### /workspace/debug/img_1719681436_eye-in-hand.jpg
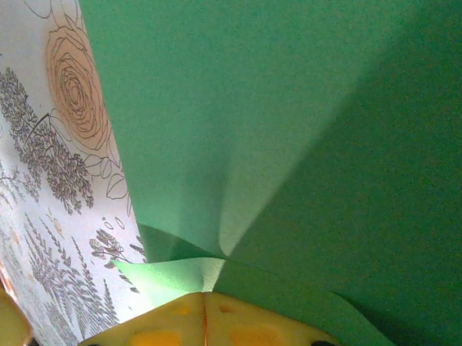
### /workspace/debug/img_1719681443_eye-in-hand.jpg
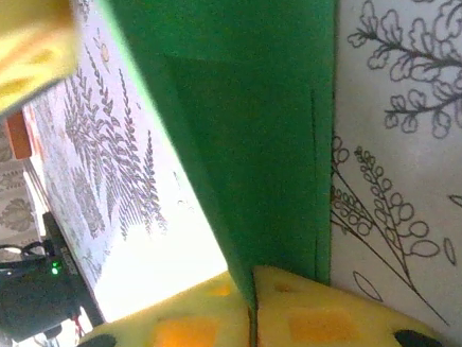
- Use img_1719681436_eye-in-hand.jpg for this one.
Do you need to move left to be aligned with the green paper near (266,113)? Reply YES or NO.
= NO.
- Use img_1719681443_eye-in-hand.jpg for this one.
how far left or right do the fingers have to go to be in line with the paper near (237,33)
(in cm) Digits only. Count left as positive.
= +0.3
